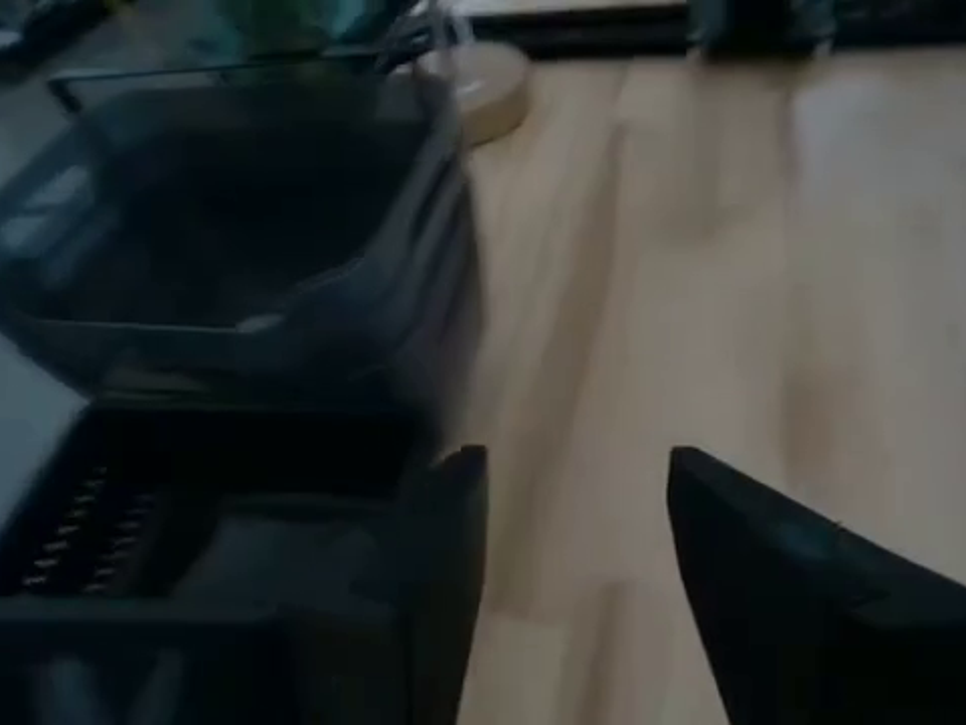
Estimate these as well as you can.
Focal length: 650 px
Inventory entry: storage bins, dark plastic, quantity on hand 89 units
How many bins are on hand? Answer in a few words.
89 units
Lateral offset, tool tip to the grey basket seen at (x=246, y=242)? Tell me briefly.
Approximately 19.3 cm to the left.
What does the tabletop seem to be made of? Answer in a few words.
Light-coloured wood
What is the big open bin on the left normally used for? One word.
Storage
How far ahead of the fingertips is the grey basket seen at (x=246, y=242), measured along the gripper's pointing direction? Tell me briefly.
32.0 cm.
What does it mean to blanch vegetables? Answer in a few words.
Boil briefly, then cool quickly
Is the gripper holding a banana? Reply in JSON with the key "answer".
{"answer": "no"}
